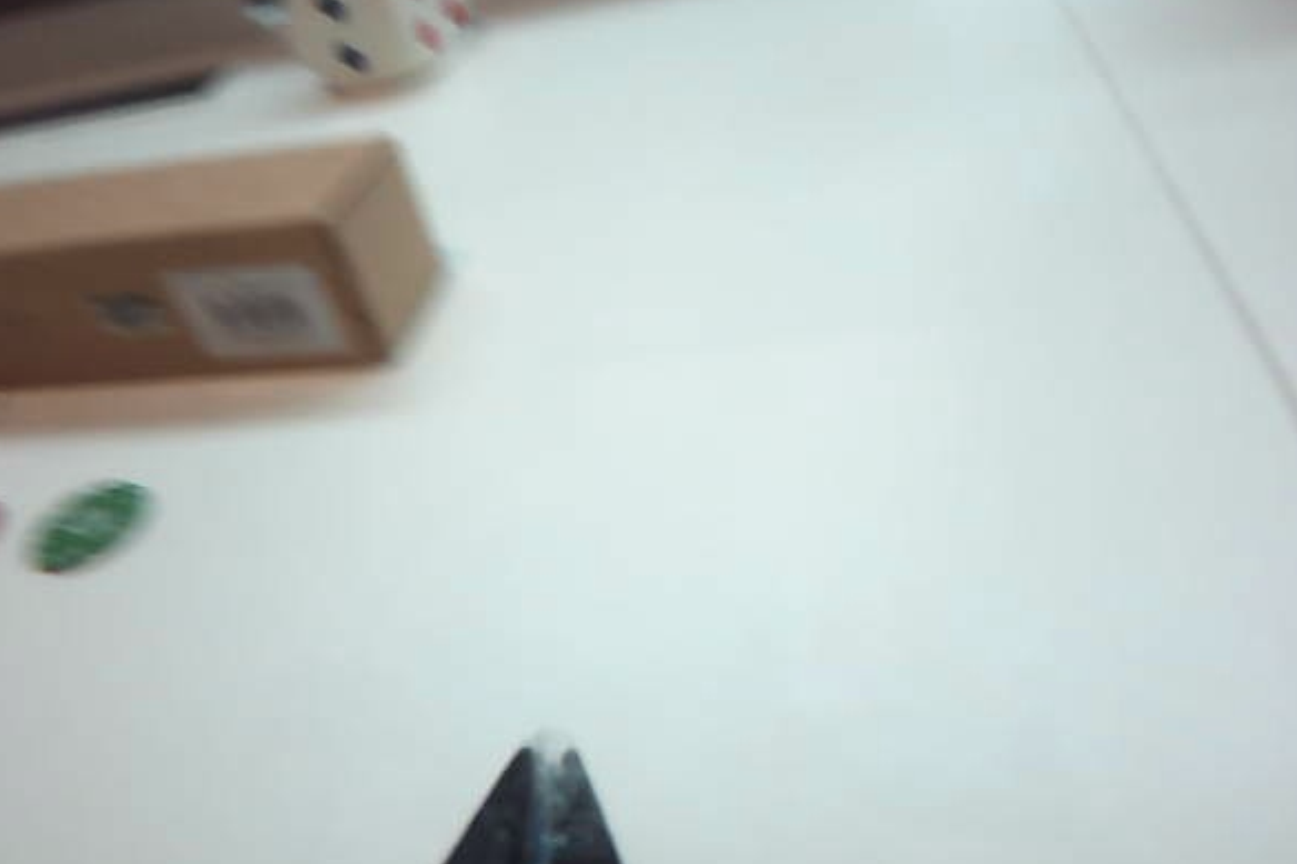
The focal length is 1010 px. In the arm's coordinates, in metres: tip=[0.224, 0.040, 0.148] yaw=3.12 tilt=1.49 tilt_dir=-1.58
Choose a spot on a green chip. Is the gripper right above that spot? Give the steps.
Green chip: pixel (92, 518)
Spot straight below the gripper: below the picture
Gap right in the picture ≈ -0.214 m
Gap up in the picture ≈ 0.187 m
Picture right, in the arm's axes = (cos(yaw), sin(yaw)) = (cos(3.12), sin(3.12)) = (-1.000, 0.022)
Picture up, in the arm's axes = (-sin(yaw), cos(yaw)) = (-0.022, -1.000)
Move = gap right × picture right + gap up × picture up = -0.214 × (-1.000, 0.022) + 0.187 × (-0.022, -1.000) = (0.210, -0.192) m
Target = tip + move = (0.224, 0.040) + (0.210, -0.192) = (0.434, -0.152) m
Length of the move = √(0.210² + (-0.192)²) = 0.285 m
Lined up (within 0.02 m)? 0.285 ≥ 0.02, so no
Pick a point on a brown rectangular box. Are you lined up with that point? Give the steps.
Brown rectangular box: pixel (280, 260)
Spot straight below the gripper: below the picture
Gap right in the picture ≈ -0.141 m
Gap up in the picture ≈ 0.249 m
Picture right, in the arm's axes = (cos(yaw), sin(yaw)) = (cos(3.12), sin(3.12)) = (-1.000, 0.022)
Picture up, in the arm's axes = (-sin(yaw), cos(yaw)) = (-0.022, -1.000)
Move = gap right × picture right + gap up × picture up = -0.141 × (-1.000, 0.022) + 0.249 × (-0.022, -1.000) = (0.136, -0.252) m
Target = tip + move = (0.224, 0.040) + (0.136, -0.252) = (0.360, -0.212) m
Length of the move = √(0.136² + (-0.252)²) = 0.286 m
Lined up (within 0.02 m)? 0.286 ≥ 0.02, so no
